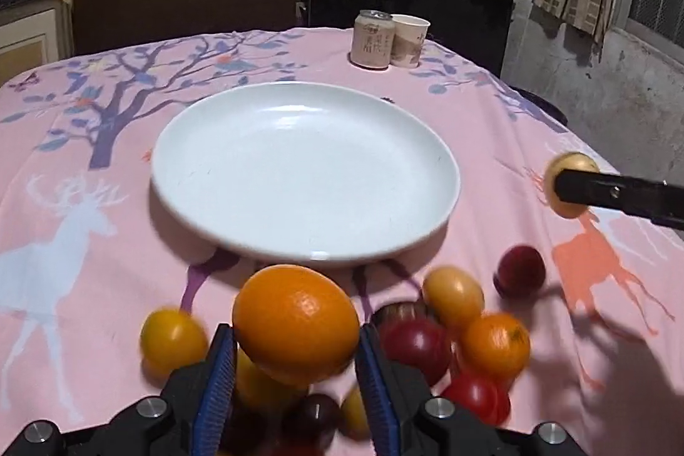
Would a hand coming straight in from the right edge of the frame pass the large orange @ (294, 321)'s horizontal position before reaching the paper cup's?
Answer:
no
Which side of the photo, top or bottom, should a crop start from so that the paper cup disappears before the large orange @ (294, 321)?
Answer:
top
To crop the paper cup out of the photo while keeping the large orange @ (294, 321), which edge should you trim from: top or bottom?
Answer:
top
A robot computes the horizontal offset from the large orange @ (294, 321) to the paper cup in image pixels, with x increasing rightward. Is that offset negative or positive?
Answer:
positive
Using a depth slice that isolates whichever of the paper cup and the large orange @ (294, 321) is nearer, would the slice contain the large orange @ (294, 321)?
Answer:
yes
